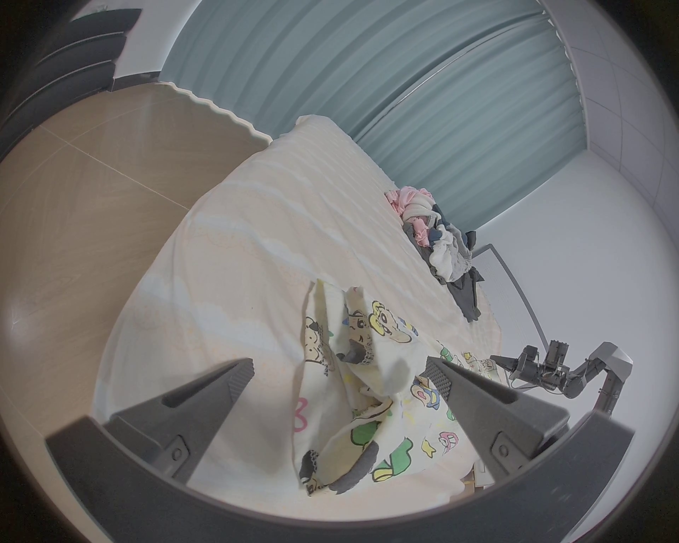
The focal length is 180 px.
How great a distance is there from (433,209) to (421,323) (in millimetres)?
477

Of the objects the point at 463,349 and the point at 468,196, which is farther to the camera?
the point at 468,196

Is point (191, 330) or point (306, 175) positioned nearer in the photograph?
point (191, 330)

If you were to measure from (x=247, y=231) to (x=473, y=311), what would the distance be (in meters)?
0.895

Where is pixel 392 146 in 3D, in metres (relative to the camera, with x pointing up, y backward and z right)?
(0.988, -1.238, 0.415)

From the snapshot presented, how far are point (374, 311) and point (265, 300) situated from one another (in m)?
0.077

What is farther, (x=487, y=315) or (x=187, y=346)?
(x=487, y=315)

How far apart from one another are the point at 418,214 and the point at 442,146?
1.196 metres

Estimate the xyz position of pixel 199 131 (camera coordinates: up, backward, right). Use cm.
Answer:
(78.6, -70.4, -78.3)

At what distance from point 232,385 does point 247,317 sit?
0.045 m

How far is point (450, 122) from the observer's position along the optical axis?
103.5 cm

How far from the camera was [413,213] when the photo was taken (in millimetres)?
589

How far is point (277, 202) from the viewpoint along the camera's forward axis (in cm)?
18.7

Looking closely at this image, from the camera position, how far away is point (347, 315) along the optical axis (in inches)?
5.24

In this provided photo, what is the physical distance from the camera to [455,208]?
168.2 cm

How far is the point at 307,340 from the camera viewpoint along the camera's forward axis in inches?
4.78

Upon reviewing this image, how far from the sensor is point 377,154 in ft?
4.252

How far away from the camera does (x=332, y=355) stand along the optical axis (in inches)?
4.83

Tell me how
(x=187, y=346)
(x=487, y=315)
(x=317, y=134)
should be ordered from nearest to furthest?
(x=187, y=346), (x=317, y=134), (x=487, y=315)

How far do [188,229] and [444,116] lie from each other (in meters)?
1.718

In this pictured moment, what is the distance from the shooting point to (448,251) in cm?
52.6

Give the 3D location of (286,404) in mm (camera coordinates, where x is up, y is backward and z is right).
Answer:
(-77, -89, -30)

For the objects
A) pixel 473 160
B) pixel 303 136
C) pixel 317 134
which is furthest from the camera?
pixel 473 160
